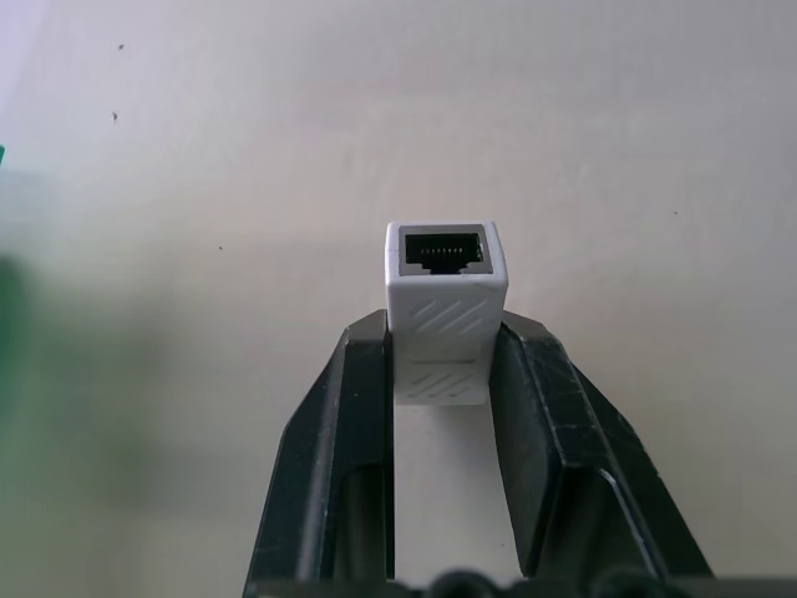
40 millimetres wide hole, the white coupler pass or not
Return JSON.
=> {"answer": true}
Tell me the distance between the camera and the white coupler. [mm] Roughly is fine. Return JSON.
=> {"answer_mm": 80}
